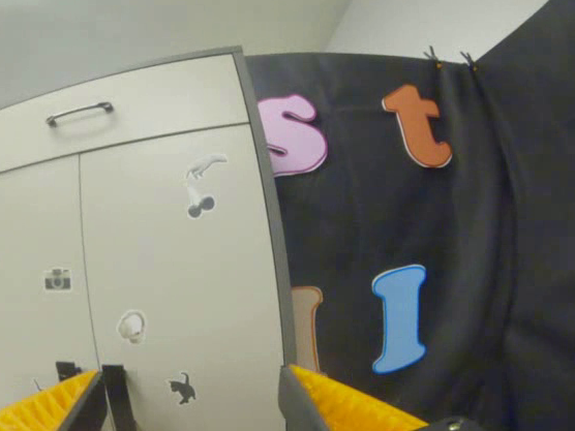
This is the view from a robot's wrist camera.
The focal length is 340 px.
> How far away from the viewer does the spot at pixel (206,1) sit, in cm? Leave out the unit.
164.8
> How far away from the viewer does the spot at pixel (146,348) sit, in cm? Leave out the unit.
35.7
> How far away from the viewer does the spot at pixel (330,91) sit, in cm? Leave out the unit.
84.8
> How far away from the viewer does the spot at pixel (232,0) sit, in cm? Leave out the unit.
170.3
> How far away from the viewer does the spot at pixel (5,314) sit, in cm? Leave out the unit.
32.8
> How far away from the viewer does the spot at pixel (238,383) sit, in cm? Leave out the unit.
36.9
